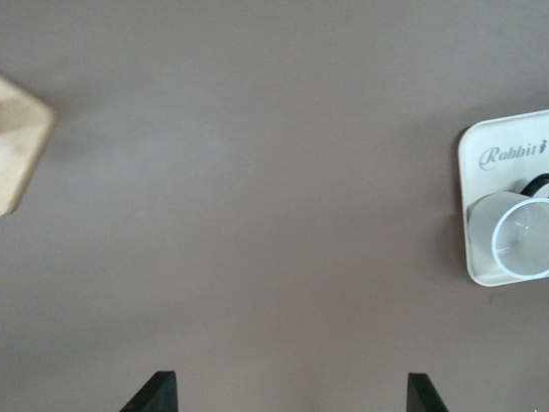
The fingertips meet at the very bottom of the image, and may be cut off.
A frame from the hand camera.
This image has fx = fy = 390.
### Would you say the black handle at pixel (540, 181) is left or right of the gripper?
For the black handle at pixel (540, 181), it's right.

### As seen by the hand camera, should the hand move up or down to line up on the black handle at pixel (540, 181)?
In the picture, up.

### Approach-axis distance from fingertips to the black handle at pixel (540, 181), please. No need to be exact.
33 cm forward.

